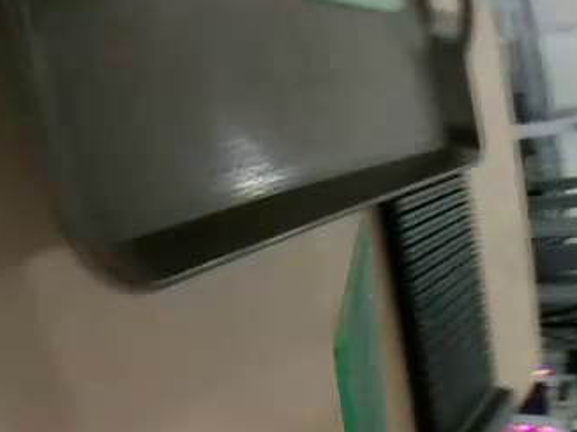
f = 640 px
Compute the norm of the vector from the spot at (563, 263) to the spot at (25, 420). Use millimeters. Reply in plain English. Just about 2482 millimeters.
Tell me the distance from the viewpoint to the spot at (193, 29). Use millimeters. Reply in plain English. 351 millimeters from the camera.
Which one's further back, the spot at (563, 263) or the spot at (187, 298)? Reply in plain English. It would be the spot at (563, 263).
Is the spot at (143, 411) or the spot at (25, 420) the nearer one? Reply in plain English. Looks like the spot at (25, 420).
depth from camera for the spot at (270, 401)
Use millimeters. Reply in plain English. Maybe 446 millimeters.
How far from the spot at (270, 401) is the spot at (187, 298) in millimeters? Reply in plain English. Around 108 millimeters, point to point.
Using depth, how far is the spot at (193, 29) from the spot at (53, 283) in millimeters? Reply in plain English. approx 158 millimeters
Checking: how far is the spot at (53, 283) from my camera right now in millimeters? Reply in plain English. I'd say 321 millimeters.
